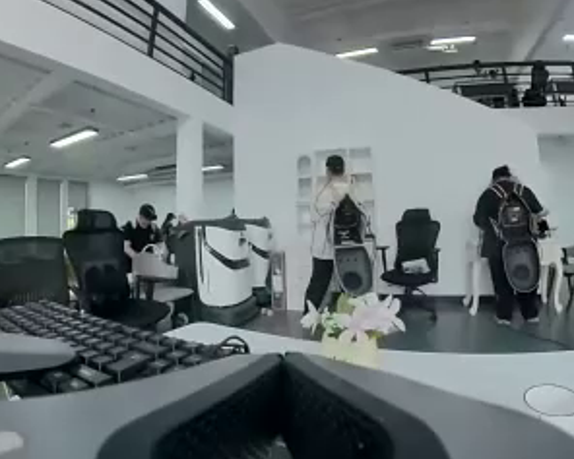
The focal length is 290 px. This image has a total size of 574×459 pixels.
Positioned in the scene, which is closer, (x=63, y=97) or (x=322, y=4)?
(x=63, y=97)

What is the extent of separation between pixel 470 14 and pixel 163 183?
717.2 cm

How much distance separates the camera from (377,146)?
3.118 m

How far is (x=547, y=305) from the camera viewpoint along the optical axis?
242.0 cm

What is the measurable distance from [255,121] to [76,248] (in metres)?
2.707

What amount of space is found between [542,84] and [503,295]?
135.93 inches

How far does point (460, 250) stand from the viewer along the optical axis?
2.856 metres

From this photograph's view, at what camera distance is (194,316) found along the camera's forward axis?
260.3cm

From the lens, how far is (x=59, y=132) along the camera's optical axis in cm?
341.2

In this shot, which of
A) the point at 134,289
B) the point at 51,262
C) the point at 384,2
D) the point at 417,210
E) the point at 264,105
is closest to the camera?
the point at 51,262

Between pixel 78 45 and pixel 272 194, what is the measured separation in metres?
2.550

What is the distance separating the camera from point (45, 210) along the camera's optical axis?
5.028 metres

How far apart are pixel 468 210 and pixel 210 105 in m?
3.230

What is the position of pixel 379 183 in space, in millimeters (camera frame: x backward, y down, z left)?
(-3123, -508, -1018)

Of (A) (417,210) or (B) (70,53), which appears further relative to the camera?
(A) (417,210)

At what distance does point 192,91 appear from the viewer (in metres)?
3.095

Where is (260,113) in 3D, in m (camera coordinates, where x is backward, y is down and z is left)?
(-3.628, -1.516, 0.341)

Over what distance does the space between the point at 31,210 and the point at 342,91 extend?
242.99 inches

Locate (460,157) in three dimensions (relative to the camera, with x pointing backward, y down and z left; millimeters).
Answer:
(-2820, -752, -1864)

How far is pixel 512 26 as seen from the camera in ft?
14.406

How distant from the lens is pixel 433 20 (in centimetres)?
487.6

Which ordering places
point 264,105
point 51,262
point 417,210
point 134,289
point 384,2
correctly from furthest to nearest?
1. point 384,2
2. point 264,105
3. point 417,210
4. point 134,289
5. point 51,262

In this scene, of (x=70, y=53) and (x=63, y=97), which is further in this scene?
(x=63, y=97)
